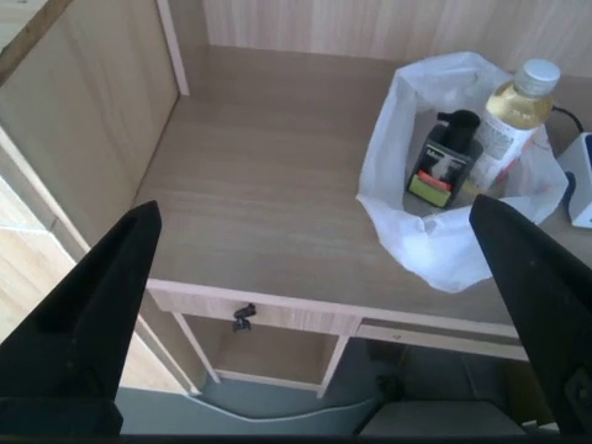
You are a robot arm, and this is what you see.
Q: To swap the drawer handle and the bottle located at (518,106), which way should someone at the camera slide the bottle located at (518,106), right or left?
A: left
Q: With scissors working up from the picture's bottom, which of the drawer handle or the bottle located at (518,106) do they reach first?
A: the drawer handle
Q: Hit the bottle located at (518,106) sideways toward the farthest side edge of the frame. Which way is that, right or left?
A: left
Q: Numbering them 1 and 2 from the left in this photo, which gets number 1, the drawer handle or the white cap located at (538,74)?
A: the drawer handle
